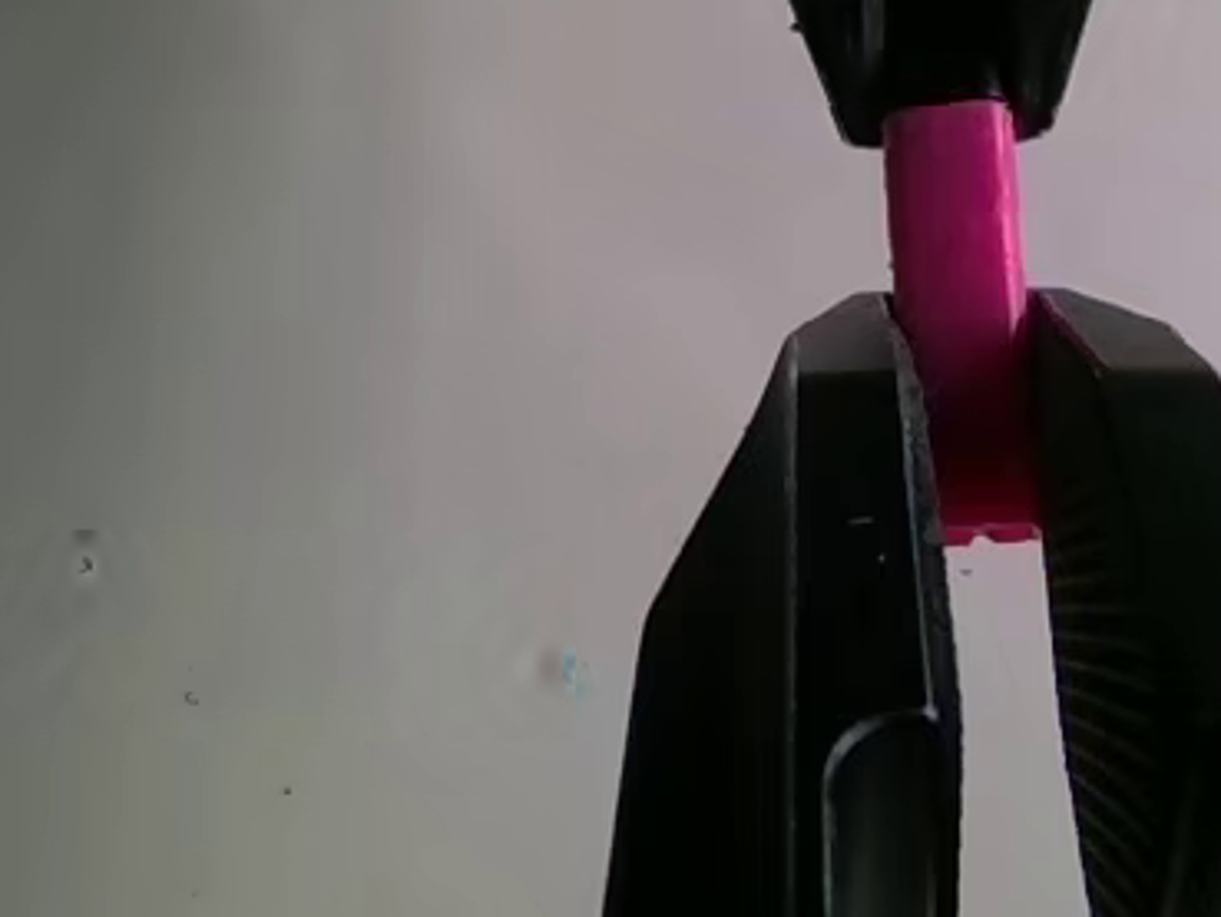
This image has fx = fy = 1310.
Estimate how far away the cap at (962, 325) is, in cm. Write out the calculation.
Actual size ≈ 3.1 cm
Edges: (947, 105), (977, 534)
Size in the image = √((977 - 947)² + (534 - 105)²) = 430 px
Depth = focal length × actual size / size in the image = 1310 × 3.1 / 430 = 9.4 cm
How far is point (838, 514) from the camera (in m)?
0.069
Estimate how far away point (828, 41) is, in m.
0.091
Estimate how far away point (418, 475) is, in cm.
16.6
